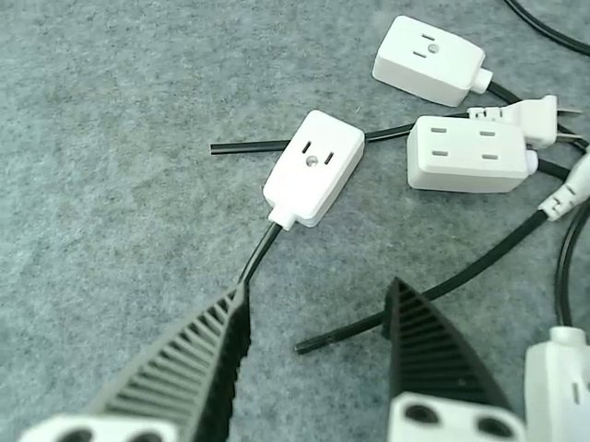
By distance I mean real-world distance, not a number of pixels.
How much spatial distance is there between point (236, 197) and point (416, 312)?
0.115 m

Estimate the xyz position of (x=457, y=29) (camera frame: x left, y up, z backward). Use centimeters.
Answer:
(-9.1, 10.1, -22.3)

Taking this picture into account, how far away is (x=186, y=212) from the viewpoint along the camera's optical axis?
0.204 meters

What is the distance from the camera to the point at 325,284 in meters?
0.189

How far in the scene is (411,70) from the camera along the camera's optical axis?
0.202 meters

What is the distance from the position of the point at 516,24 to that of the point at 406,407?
22.3 cm

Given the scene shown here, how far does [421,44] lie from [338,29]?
4.8 cm

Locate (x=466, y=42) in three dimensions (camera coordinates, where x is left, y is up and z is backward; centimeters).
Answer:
(-8.6, 8.4, -20.1)

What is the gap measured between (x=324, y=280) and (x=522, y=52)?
158 millimetres

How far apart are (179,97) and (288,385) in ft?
0.499

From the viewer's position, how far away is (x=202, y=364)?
0.303 feet

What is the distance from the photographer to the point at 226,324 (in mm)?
105

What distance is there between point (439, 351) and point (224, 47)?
0.630 ft

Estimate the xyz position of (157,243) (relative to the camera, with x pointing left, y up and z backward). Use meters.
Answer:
(0.062, -0.012, -0.200)

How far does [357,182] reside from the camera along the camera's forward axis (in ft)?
0.658

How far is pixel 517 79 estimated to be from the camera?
21.6 centimetres

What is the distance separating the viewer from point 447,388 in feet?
0.287

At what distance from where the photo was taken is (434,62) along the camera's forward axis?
201 millimetres
